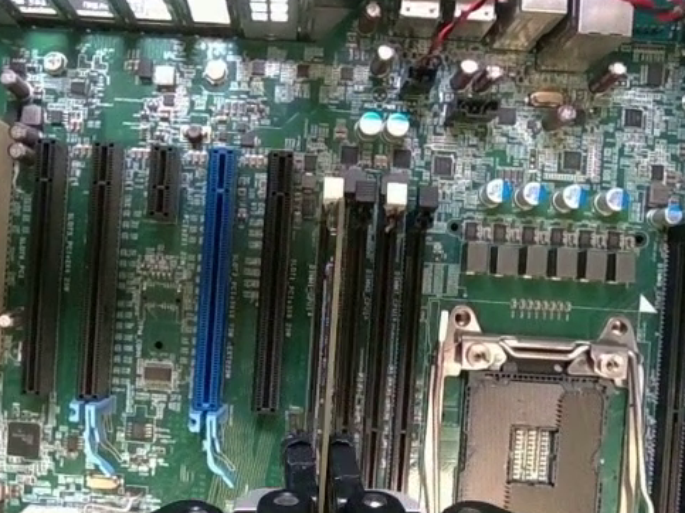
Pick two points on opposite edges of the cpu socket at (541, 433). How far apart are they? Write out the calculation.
Physical span: about 7.5 cm
Endpoints: (426, 426), (644, 440)
Span in the image = sqrt((644 - 426)^2 + (440 - 426)^2) = 218 px
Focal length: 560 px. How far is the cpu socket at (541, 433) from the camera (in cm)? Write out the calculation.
Distance = focal length * physical span / span in the image = 560 * 7.5 / 218 = 19.3 cm
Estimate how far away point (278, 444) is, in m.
0.200
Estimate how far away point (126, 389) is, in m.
0.201
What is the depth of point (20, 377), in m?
0.201
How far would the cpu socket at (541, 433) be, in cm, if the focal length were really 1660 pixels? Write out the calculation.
Distance = focal length * physical span / span in the image = 1660 * 7.5 / 218 = 57.1 cm
